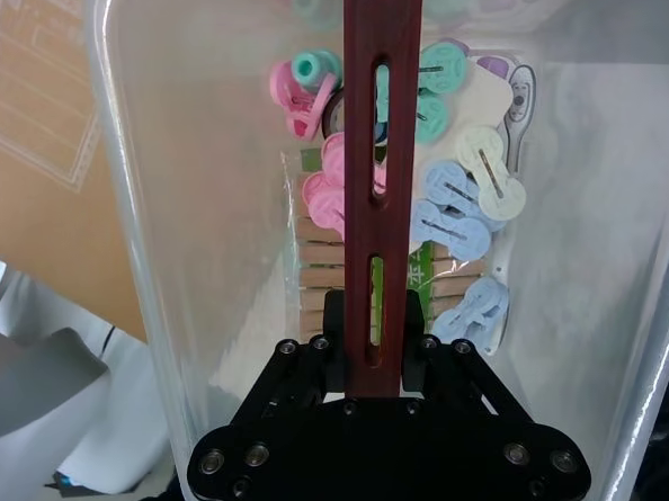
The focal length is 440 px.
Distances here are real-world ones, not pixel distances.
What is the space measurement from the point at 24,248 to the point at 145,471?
2.243ft

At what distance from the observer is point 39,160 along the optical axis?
0.492m

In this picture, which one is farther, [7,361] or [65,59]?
[7,361]

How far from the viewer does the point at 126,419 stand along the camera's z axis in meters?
0.857

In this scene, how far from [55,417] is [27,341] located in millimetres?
246

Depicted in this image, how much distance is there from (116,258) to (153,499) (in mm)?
880

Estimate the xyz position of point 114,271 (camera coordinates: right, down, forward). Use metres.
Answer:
(-0.259, 0.025, 0.520)

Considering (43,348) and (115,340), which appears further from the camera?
(115,340)

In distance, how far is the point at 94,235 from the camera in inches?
20.10

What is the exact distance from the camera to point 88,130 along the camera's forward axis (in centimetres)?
47.7

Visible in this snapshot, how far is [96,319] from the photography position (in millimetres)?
697

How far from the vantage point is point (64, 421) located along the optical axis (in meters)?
0.542

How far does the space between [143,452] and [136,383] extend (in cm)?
23.2

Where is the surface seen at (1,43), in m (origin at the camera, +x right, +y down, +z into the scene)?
(-0.343, -0.214, 0.461)

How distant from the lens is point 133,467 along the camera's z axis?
37.32 inches

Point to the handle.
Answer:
(382,158)

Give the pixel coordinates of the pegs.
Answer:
(455, 203)

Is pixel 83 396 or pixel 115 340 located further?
pixel 115 340

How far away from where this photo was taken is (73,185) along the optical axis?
496 mm
